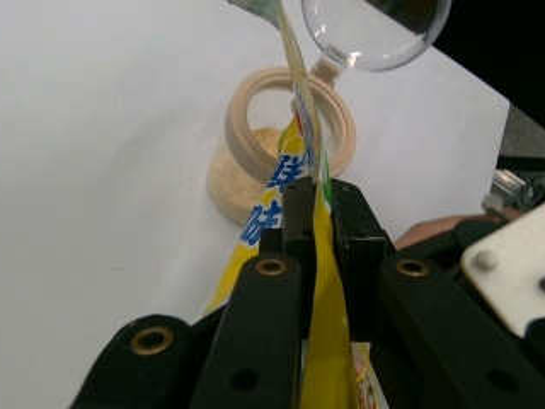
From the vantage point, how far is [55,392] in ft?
0.699

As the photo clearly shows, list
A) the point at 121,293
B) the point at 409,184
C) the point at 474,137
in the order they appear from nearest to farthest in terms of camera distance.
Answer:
the point at 121,293, the point at 409,184, the point at 474,137

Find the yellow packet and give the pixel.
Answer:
(276, 193)

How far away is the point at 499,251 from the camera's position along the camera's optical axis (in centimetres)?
9.7

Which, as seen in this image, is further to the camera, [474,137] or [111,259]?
[474,137]

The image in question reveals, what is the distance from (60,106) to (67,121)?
0.014 meters

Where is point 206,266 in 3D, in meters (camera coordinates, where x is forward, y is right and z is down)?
(0.265, -0.047, 0.044)

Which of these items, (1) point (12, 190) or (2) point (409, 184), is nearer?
(1) point (12, 190)

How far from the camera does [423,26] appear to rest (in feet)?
0.653

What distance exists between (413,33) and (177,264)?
0.207 m

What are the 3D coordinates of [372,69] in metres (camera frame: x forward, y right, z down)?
(0.222, 0.061, -0.082)

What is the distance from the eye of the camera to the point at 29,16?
294 millimetres

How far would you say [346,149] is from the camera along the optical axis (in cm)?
22.4

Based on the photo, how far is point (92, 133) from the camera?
10.85 inches

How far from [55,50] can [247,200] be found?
0.643ft

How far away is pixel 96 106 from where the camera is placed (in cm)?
28.4

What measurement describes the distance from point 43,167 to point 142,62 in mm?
118

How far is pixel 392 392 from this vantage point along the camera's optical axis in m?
0.072
